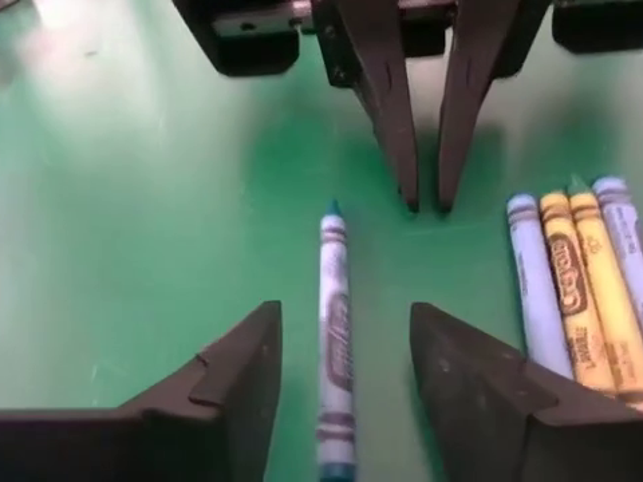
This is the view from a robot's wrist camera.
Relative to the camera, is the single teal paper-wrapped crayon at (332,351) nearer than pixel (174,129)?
Yes.

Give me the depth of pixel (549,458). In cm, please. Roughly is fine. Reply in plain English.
In this image, the depth of pixel (549,458) is roughly 5 centimeters.

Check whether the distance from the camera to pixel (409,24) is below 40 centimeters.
Yes.

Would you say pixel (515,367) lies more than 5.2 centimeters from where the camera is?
Yes.

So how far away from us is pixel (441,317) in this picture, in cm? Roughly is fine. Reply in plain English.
The z-distance from the camera to pixel (441,317) is 10 centimeters.

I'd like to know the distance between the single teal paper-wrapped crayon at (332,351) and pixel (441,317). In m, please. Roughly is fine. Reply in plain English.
A straight line from the single teal paper-wrapped crayon at (332,351) to pixel (441,317) would be 0.03 meters long.

